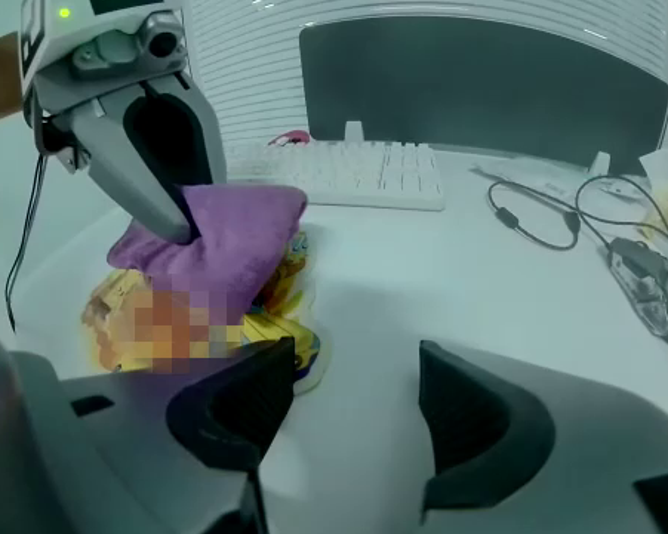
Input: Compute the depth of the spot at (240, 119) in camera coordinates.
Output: Approximately 50.2 cm.
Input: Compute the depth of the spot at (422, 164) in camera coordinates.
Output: Approximately 24.3 cm.
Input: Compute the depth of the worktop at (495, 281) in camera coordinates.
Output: Approximately 14.2 cm.
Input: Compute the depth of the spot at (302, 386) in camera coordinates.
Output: Approximately 10.9 cm.
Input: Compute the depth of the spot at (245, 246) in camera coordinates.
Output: Approximately 11.0 cm.
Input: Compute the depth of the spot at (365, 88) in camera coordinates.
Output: Approximately 33.8 cm.
